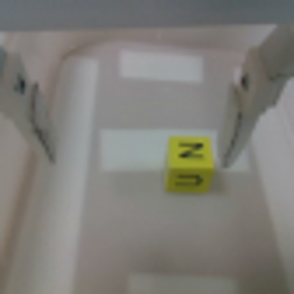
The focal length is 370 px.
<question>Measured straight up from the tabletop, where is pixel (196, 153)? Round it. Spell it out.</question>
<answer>four centimetres</answer>
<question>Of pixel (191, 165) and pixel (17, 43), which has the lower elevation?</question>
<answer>pixel (191, 165)</answer>
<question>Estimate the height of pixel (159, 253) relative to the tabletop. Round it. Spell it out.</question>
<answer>zero centimetres</answer>
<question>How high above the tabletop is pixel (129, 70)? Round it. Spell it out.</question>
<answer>zero centimetres</answer>
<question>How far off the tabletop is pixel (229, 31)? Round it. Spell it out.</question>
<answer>two centimetres</answer>
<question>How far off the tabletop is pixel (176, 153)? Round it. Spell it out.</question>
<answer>four centimetres</answer>
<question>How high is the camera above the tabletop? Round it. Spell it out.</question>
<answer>twenty-six centimetres</answer>
